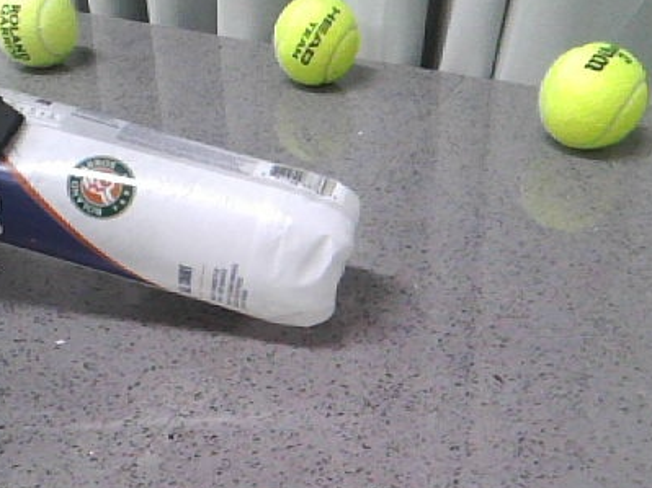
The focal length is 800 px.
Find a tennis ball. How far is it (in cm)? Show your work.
Pixel: (593, 97)
Edge pixels: (593, 43), (593, 147)
Span in pixels = 147 - 43 = 104 px
Actual span ≈ 6.4 cm
Depth = focal length * actual span / span in pixels = 800 * 6.4 / 104 = 49.2 cm
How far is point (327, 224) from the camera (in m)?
0.353
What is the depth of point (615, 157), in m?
0.537
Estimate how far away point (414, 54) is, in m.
0.676
